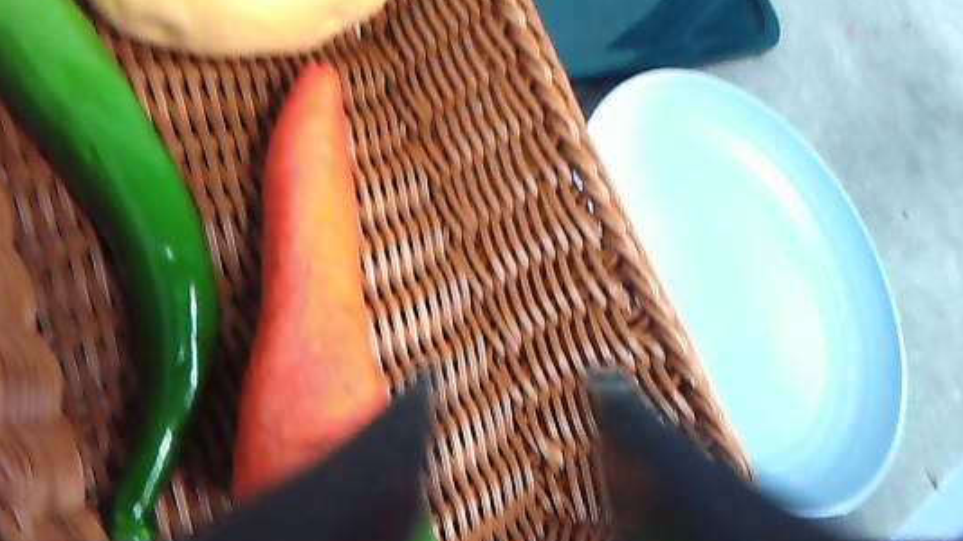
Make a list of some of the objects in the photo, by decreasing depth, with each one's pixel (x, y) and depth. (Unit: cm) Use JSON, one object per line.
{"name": "light blue plate", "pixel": [779, 285], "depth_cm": 40.4}
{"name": "orange carrot", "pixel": [314, 379], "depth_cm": 21.4}

